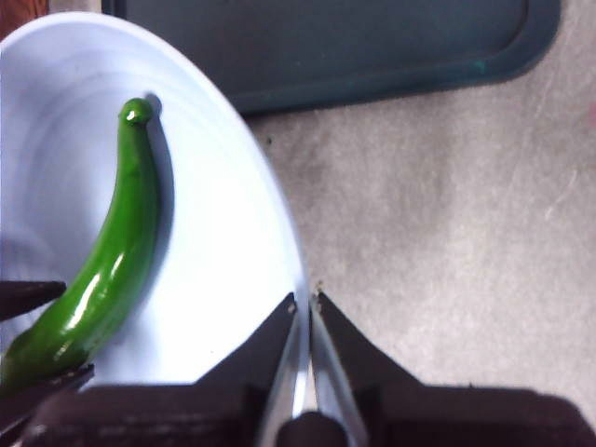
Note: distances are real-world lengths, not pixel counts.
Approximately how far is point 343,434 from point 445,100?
0.562 ft

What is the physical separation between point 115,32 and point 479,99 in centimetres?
15.2

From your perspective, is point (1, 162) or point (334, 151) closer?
point (1, 162)

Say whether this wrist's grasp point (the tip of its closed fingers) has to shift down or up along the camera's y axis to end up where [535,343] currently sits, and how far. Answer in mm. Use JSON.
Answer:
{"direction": "down", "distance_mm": 24}

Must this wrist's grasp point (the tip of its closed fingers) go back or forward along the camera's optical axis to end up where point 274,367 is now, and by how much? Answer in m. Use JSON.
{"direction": "back", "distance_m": 0.037}

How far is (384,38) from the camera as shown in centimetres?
20.7

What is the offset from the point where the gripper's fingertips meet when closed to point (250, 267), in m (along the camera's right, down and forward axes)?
(-0.021, -0.013, 0.029)

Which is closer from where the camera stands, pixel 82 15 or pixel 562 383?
pixel 82 15

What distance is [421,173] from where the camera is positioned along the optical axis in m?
0.20

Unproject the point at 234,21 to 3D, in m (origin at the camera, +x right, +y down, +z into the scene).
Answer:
(-0.041, -0.116, 0.244)

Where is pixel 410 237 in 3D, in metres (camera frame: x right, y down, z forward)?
(0.052, 0.008, 0.209)

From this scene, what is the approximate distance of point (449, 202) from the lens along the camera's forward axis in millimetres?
200

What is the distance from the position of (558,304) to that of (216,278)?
14.6 centimetres

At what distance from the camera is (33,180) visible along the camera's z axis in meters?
0.19

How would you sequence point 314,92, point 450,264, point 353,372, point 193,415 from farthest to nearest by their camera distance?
point 314,92
point 450,264
point 353,372
point 193,415

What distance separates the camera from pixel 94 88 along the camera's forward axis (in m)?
0.16

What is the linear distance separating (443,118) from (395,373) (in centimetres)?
14.8

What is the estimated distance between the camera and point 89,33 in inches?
5.66

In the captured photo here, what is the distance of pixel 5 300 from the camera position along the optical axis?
17.3 cm

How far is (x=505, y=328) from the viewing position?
0.629 feet

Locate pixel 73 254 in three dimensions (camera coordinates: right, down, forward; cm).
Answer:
(-10.5, 1.5, 19.2)

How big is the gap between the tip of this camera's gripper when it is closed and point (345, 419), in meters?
0.04

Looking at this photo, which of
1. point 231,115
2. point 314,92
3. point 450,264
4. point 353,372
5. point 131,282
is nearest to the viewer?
point 353,372

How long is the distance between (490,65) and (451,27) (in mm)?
26

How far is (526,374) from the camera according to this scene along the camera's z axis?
0.19 metres

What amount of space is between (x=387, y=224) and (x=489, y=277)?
5.3 centimetres

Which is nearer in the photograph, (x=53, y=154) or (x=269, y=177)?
(x=269, y=177)
